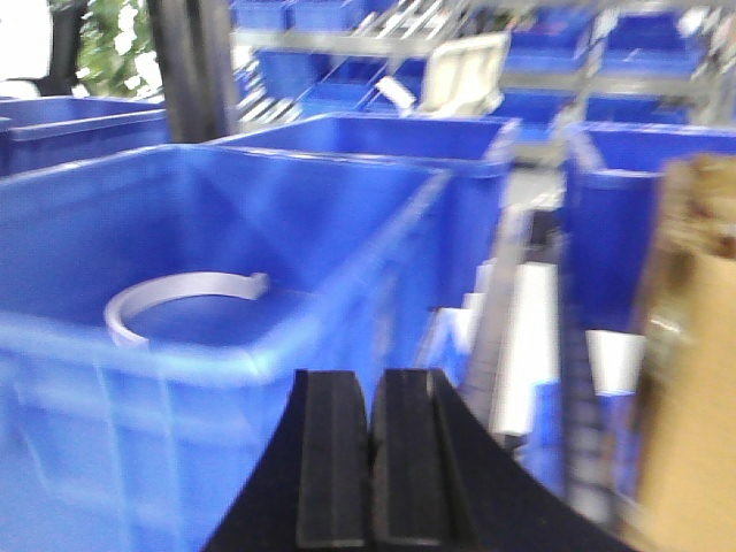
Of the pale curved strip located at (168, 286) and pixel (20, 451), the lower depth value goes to pixel (20, 451).
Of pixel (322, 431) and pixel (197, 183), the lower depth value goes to pixel (322, 431).
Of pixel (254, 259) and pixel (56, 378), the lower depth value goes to pixel (56, 378).
